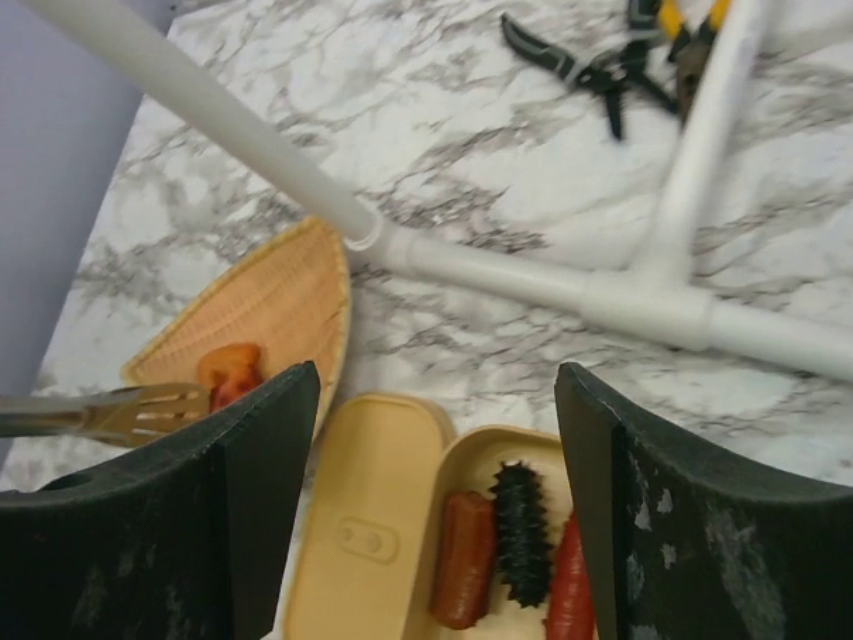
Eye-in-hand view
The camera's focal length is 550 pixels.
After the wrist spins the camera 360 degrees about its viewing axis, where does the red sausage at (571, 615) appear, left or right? right
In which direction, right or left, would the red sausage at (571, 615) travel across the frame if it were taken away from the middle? right
